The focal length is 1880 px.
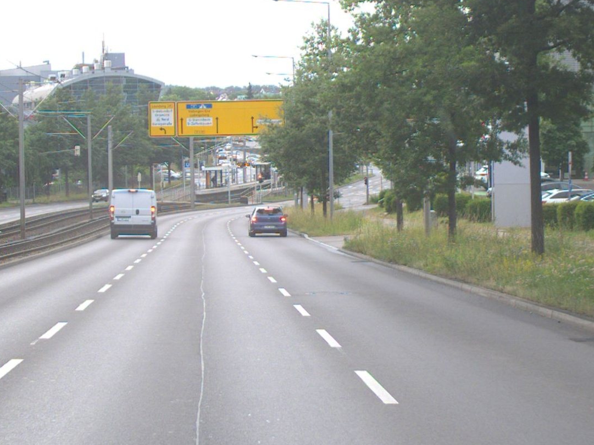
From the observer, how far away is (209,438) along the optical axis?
12445 mm

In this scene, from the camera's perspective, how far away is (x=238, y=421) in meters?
13.4

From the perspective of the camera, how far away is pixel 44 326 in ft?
77.4

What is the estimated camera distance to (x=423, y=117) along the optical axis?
55173 mm

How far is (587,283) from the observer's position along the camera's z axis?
91.8 feet

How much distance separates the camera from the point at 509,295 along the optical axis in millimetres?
30934

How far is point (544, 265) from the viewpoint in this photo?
32.8 metres

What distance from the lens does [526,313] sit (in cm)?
2698

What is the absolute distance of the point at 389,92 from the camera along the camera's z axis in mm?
49159
